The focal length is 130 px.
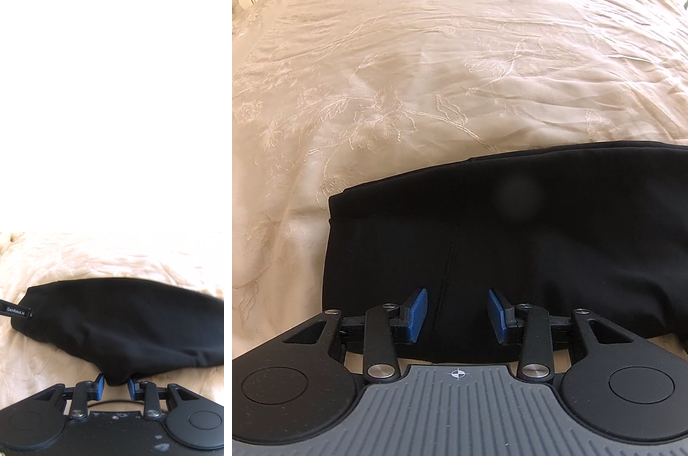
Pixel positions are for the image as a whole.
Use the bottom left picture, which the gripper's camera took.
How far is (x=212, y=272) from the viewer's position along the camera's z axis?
0.758ft

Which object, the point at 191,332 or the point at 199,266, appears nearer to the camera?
the point at 191,332

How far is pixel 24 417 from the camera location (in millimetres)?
44

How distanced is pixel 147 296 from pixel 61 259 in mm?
335

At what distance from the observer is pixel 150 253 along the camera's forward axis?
276 millimetres

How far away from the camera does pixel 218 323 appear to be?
170 millimetres

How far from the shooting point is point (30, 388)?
0.189 metres

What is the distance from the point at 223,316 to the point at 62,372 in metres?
0.312

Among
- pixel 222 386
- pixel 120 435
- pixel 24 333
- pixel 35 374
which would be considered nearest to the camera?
pixel 120 435

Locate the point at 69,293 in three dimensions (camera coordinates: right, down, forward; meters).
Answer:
(-0.084, -0.099, 0.227)

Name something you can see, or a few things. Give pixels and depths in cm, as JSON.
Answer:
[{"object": "bedspread", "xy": [17, 369], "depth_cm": 21.2}, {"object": "pants", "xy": [129, 321], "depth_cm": 17.2}]

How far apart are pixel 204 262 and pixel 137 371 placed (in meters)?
0.389

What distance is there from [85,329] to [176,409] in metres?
0.151

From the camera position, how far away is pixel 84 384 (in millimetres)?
90

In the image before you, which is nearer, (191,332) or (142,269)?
(191,332)

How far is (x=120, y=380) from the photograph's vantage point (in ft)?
0.481

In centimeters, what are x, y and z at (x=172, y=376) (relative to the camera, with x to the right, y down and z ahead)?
(8.4, 4.6, 16.1)

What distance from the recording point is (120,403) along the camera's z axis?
158 millimetres
